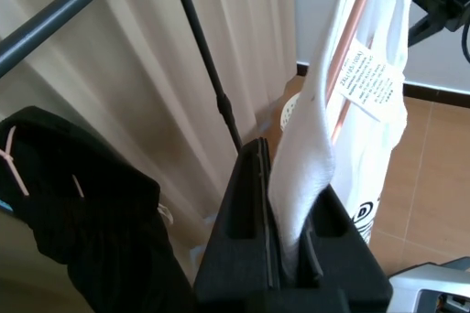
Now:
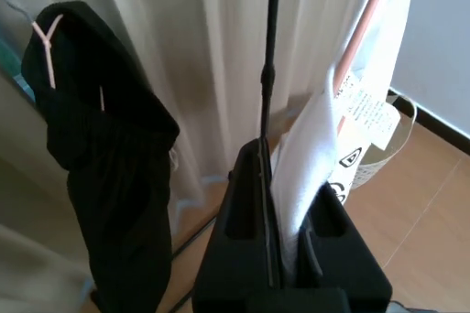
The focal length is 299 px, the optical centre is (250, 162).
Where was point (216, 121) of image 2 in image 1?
[196, 161]
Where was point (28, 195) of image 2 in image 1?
[42, 302]
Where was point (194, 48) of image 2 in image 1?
[149, 105]
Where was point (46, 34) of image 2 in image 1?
[4, 149]
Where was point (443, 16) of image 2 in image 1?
out of view
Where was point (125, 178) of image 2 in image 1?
[122, 251]
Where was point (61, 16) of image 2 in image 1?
[14, 127]
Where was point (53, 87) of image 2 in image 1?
[26, 194]
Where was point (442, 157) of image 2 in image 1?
[414, 113]
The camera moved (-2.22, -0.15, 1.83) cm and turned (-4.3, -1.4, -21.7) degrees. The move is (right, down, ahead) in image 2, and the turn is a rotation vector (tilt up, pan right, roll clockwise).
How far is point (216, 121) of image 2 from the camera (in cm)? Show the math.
In image 1: (196, 161)
Lens distortion: small
With the camera's turn undone = (196, 161) rotated by (4.3, 1.4, 21.7) degrees = (211, 120)
Shift in x = 211 - 216 = -5 px, too small to triangulate
Depth by eye ≈ 114.9 cm
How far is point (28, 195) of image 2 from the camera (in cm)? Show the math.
In image 1: (42, 302)
Lens distortion: small
With the camera's turn undone = (42, 302) rotated by (4.3, 1.4, 21.7) degrees = (26, 193)
Shift in x = 26 - 28 = -2 px, too small to triangulate
Depth by eye ≈ 68.4 cm
